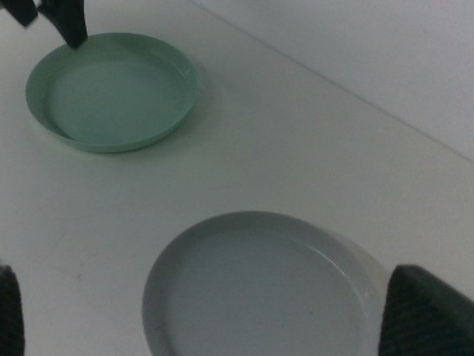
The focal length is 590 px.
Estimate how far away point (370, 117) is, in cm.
65.2
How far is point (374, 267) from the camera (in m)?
0.518
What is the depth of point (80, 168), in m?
0.593
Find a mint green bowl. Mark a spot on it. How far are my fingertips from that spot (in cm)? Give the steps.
Where the fingertips would meet: at (199, 317), depth ≈ 11.9 cm
Mint green bowl: at (112, 89), depth ≈ 67.3 cm
Ahead = object depth - fingertip depth = 67.3 - 11.9 = 55.4 cm
Right of the fingertips ≈ -6.5 cm
Down from the fingertips ≈ -10.8 cm
Total distance = √(ahead² + right² + down²) = √(55.4² + (-6.5)² + (-10.8)²) = 56.8 cm
